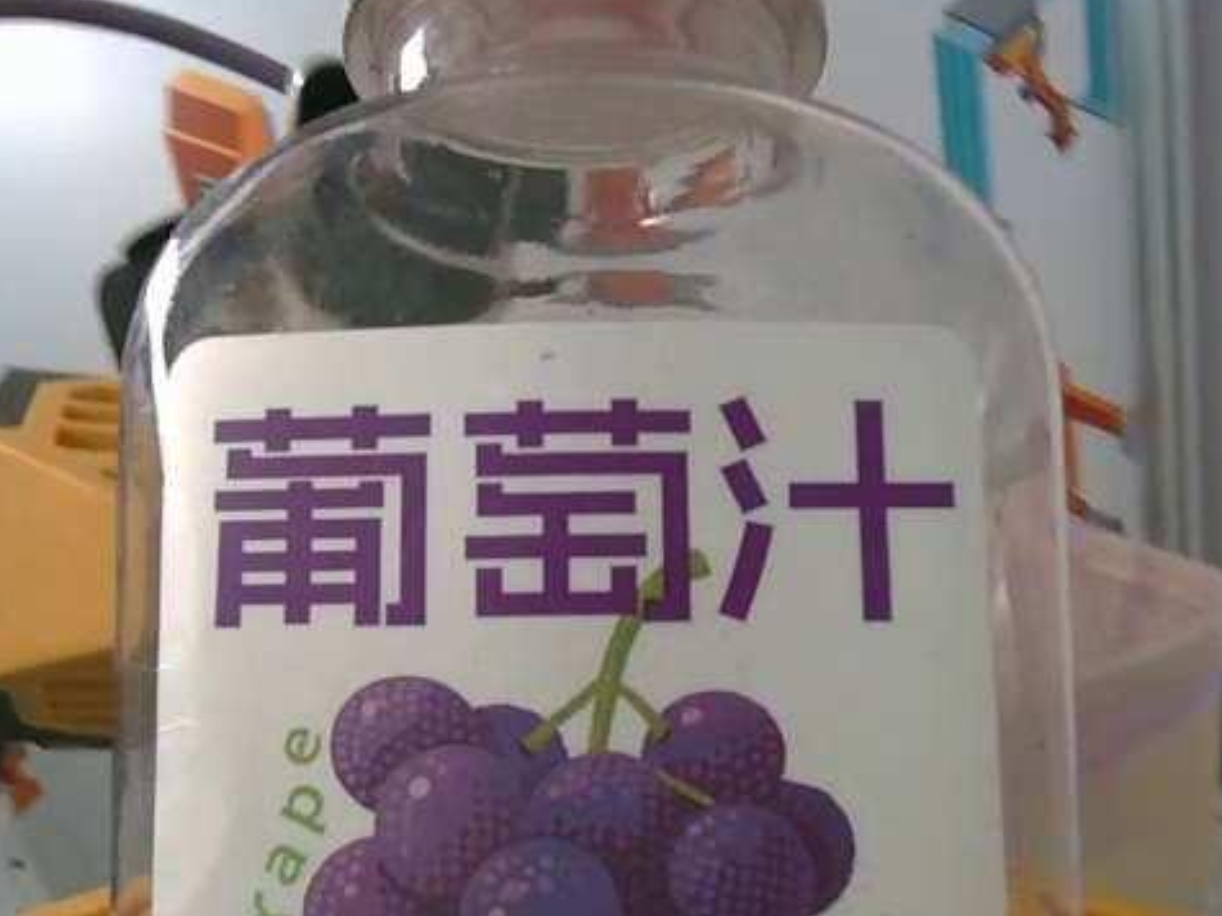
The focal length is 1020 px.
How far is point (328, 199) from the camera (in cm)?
7.1
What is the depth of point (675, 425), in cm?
6.6
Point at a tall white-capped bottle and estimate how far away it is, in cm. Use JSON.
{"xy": [595, 747], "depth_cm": 6.4}
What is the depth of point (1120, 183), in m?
0.77
